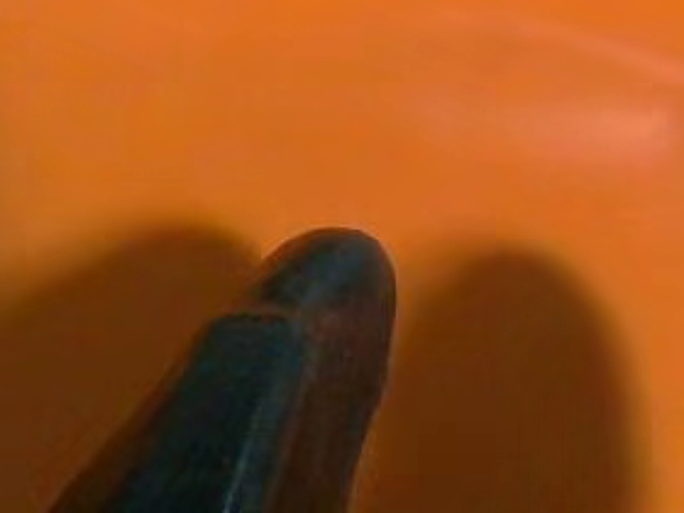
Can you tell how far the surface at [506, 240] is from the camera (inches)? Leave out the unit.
4.7
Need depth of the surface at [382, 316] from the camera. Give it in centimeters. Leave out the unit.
9.5
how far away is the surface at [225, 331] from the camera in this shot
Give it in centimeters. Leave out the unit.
7.8
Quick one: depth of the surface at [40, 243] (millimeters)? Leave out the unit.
114
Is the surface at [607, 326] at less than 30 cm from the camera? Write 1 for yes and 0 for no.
1
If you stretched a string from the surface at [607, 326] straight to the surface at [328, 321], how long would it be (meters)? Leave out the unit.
0.046
